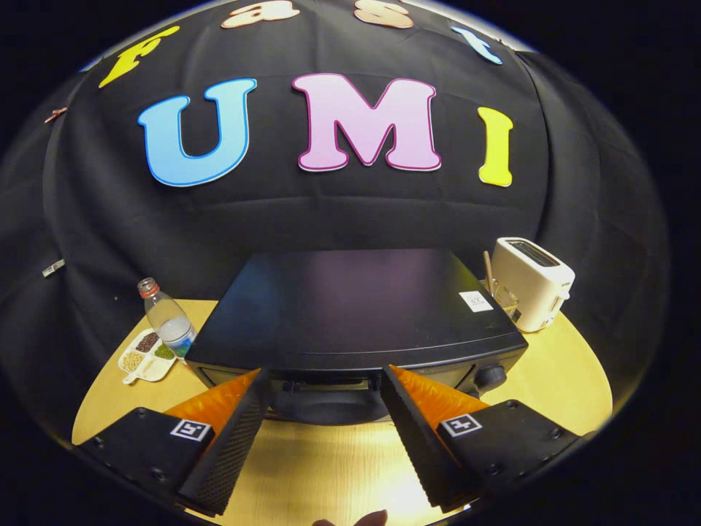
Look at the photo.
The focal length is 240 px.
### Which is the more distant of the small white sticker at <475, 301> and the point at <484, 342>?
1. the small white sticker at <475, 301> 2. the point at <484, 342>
1

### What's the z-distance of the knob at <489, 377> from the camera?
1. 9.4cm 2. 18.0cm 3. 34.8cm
2

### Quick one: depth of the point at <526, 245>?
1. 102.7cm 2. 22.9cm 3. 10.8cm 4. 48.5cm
4

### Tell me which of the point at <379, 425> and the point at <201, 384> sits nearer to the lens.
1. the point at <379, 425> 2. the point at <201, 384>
1

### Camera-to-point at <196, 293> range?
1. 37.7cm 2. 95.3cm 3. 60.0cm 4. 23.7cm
3

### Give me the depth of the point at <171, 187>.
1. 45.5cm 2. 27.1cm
1

